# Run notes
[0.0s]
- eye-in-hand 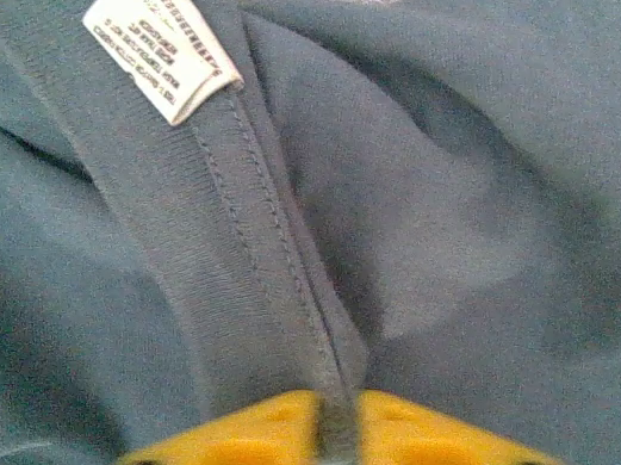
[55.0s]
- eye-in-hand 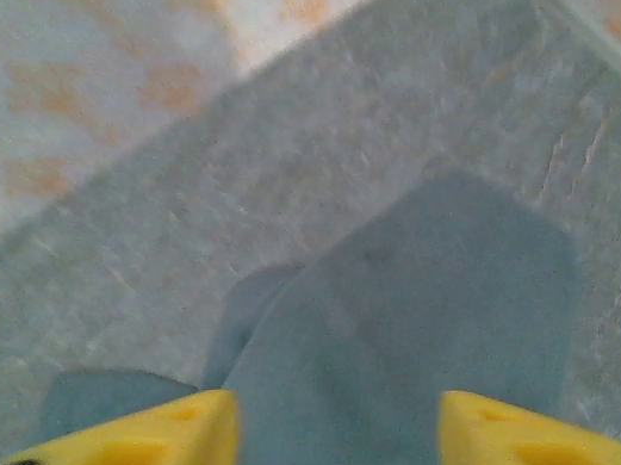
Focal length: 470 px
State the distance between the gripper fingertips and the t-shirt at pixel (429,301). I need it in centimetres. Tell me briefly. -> 23.8 centimeters from the fingertips.
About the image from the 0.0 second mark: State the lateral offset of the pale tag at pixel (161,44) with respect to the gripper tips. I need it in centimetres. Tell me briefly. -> Close to 3.3 centimeters left.
